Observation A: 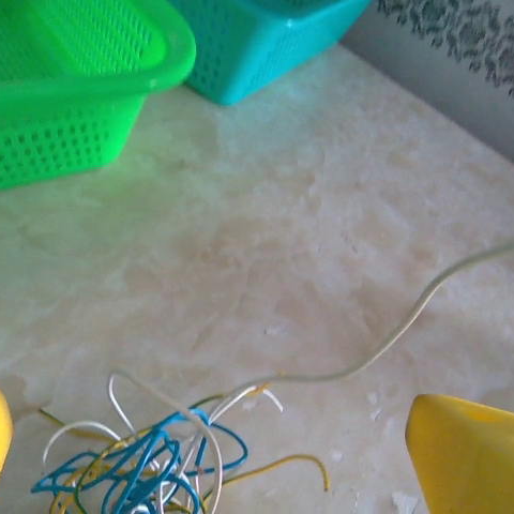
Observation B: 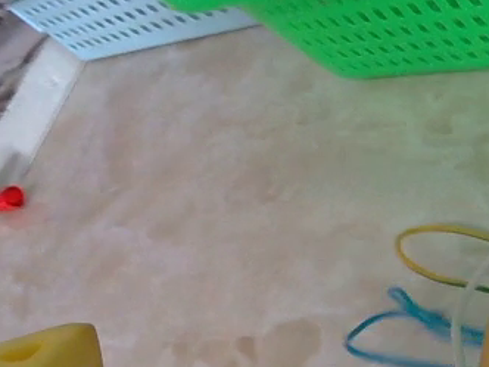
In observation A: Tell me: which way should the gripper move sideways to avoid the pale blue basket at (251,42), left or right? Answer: left
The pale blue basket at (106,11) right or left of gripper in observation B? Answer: left
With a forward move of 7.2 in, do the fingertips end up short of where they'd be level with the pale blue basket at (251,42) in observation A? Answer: yes
